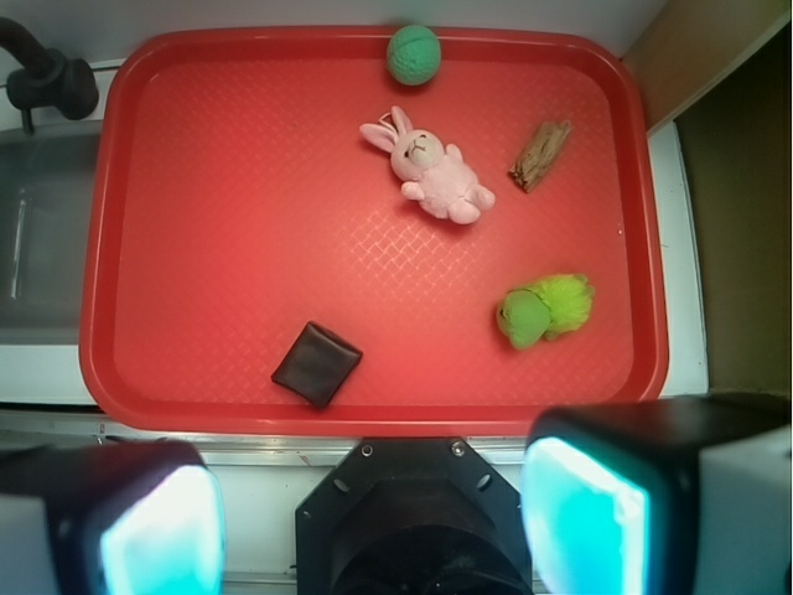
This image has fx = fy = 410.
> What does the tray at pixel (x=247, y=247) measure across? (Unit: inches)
Approx. 16.3 inches
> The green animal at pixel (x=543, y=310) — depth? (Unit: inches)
Approx. 10.6 inches
